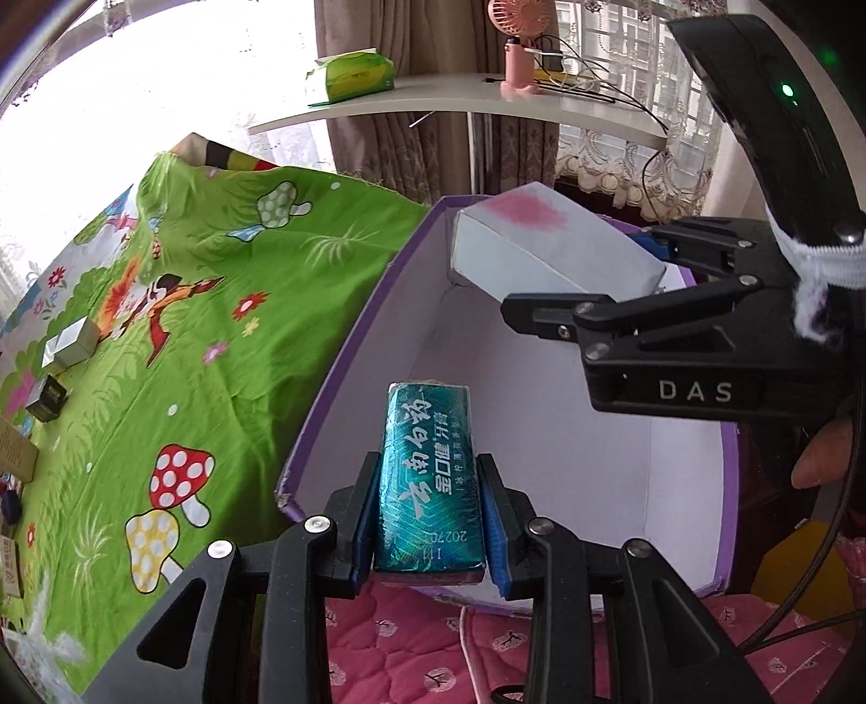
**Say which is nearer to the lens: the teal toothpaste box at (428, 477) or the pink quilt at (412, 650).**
the teal toothpaste box

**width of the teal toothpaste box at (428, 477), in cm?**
approximately 3.0 centimetres

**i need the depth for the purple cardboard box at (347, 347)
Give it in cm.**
approximately 19.4 centimetres

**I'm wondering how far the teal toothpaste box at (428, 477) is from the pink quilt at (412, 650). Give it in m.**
approximately 0.139 metres

